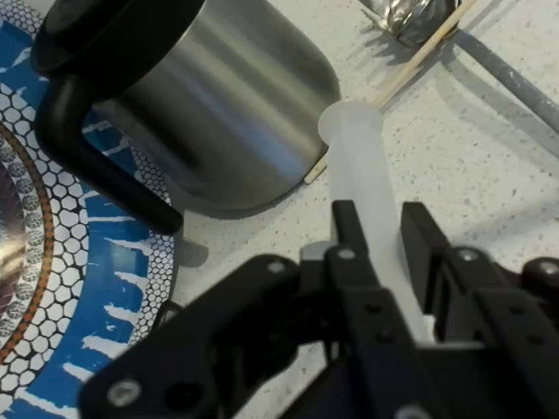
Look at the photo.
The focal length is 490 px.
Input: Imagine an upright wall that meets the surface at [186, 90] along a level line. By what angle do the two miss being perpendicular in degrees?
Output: 89
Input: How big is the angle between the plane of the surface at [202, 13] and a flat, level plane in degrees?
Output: 90
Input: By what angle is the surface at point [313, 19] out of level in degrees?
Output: 0
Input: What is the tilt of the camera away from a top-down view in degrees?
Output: 46
